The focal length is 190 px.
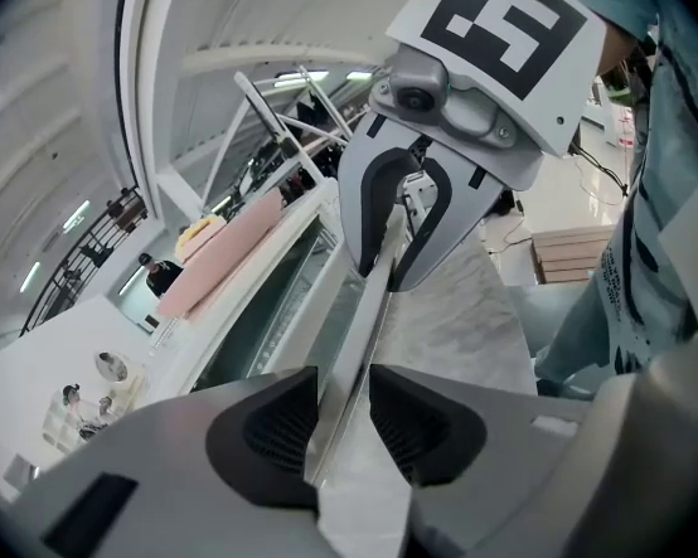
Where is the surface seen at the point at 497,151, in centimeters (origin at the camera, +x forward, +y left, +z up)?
(7.2, -7.6, 6.4)

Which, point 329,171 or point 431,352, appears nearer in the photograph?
point 431,352

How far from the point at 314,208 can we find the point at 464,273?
0.298 metres

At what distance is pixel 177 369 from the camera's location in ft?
0.384

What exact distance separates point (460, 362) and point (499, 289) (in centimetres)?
13.9

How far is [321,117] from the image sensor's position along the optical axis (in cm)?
121.2

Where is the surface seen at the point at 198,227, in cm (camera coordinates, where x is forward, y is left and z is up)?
(19.8, 19.0, 6.4)

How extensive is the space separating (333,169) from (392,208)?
1.734 meters

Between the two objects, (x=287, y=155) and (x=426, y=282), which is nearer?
(x=426, y=282)

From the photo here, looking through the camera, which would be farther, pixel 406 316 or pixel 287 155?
pixel 287 155

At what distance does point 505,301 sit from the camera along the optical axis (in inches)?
9.86

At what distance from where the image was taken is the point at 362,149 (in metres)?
0.104

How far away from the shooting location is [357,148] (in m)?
0.105

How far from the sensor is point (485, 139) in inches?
2.67

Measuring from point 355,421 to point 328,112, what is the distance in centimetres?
174.6

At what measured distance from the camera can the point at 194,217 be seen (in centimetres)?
213.2

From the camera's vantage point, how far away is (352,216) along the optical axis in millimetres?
130

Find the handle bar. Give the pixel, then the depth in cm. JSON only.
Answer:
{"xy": [366, 323], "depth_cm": 11.6}
